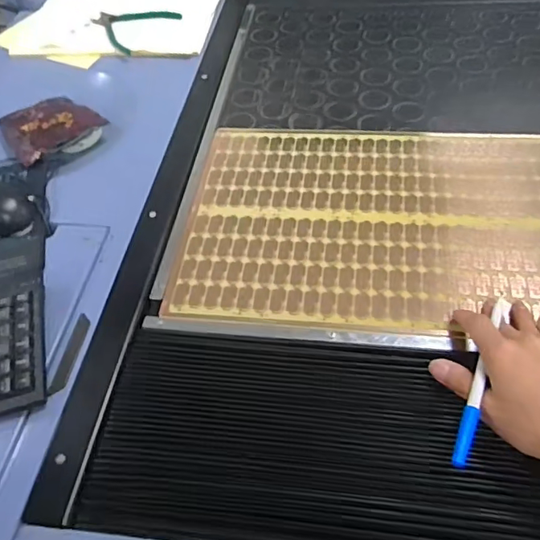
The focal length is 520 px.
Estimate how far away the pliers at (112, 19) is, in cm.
85.4
